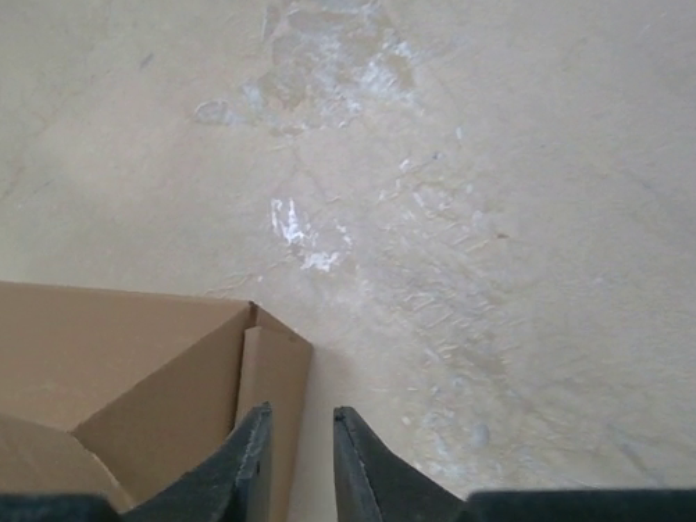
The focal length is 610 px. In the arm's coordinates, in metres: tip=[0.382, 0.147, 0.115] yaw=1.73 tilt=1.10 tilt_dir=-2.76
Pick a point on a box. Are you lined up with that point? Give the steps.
Box: at (60, 389)
Going straight down, the gripper lands at: (404, 419)
Gap right in the picture ≈ -0.067 m
Gap up in the picture ≈ 0.005 m
Picture right, in the arm's axes = (cos(yaw), sin(yaw)) = (cos(1.73), sin(1.73)) = (-0.159, 0.987)
Picture up, in the arm's axes = (-sin(yaw), cos(yaw)) = (-0.987, -0.159)
Move = gap right * picture right + gap up * picture up = -0.067 * (-0.159, 0.987) + 0.005 * (-0.987, -0.159) = (0.006, -0.067) m
New position = tip + move = (0.382, 0.147) + (0.006, -0.067) = (0.388, 0.080) m
Length of the move = sqrt(0.006^2 + (-0.067)^2) = 0.067 m
Lined up (within 0.02 m)? 0.067 >= 0.02, so no
